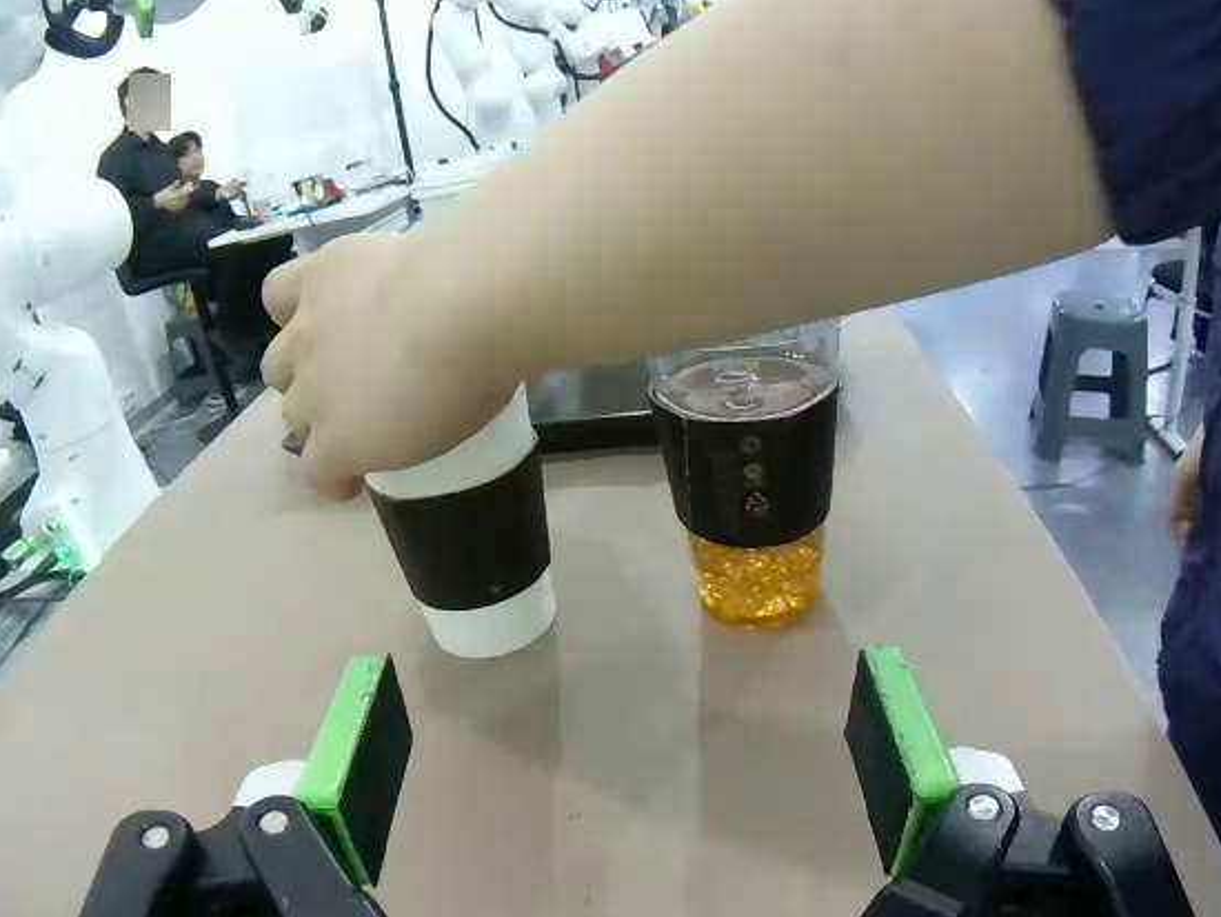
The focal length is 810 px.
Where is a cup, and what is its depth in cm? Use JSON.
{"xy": [462, 516], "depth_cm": 31.2}
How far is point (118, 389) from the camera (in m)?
3.09
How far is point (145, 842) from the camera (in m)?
0.08
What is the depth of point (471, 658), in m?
0.35
